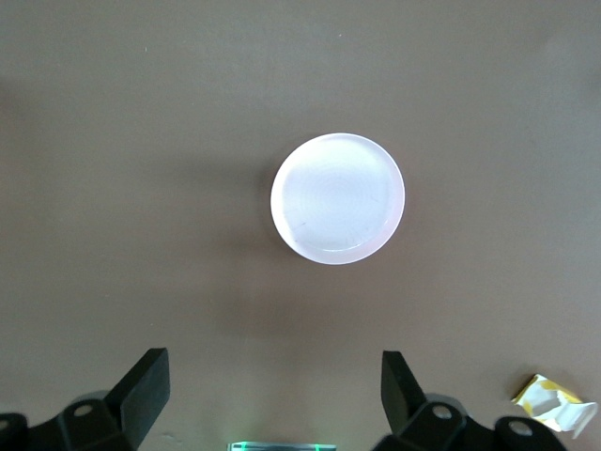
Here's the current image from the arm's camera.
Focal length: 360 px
To center the pink plate @ [338, 199] on the tool axis, the gripper moves 2.5 inches right and 2.3 inches up.
The distance from the camera to the pink plate @ [338, 199] comes out to 20.1 inches.
